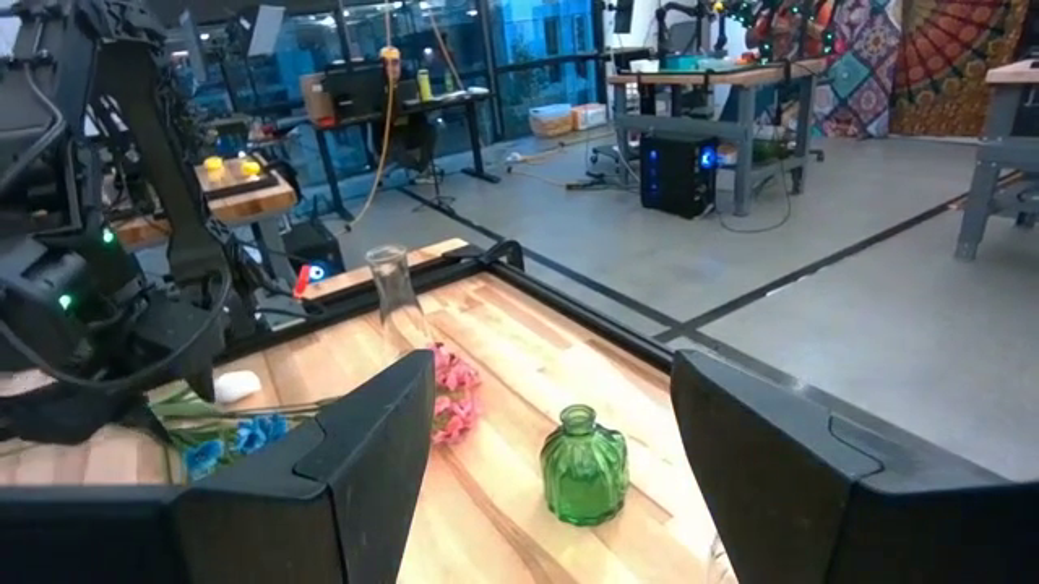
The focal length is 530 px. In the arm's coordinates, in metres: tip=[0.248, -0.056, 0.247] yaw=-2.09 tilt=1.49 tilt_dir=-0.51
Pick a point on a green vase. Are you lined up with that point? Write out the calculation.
Green vase: at (586, 448)
Spot straight below the gripper: below the image
Gap right in the image ≈ 0.018 m
Gap up in the image ≈ 0.199 m
Image right, in the arm's axes = (cos(yaw), sin(yaw)) = (cos(-2.09), sin(-2.09)) = (-0.496, -0.868)
Image up, in the arm's axes = (-sin(yaw), cos(yaw)) = (0.868, -0.496)
Move = gap right × image right + gap up × image up = 0.018 × (-0.496, -0.868) + 0.199 × (0.868, -0.496) = (0.164, -0.114) m
New position = tip + move = (0.248, -0.056) + (0.164, -0.114) = (0.412, -0.170) m
Length of the move = √(0.164² + (-0.114)²) = 0.200 m
Lined up (within 0.02 m)? 0.200 ≥ 0.02, so no
